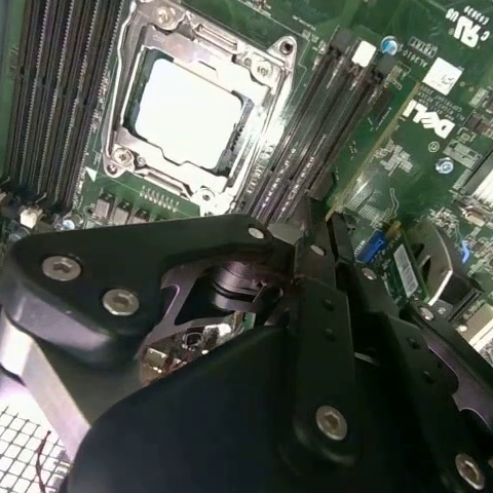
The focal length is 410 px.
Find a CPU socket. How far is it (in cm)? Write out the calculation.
Position in the image: (197, 100)
Edges: (168, 189), (216, 24)
Size in pixels = √((216 - 168)² + (189 - 24)²) = 172 px
Real size ≈ 8.2 cm
Depth = focal length × real size / size in pixels = 410 × 8.2 / 172 = 19.5 cm
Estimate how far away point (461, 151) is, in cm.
19.5
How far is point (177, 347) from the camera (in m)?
0.265
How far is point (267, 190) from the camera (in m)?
0.212
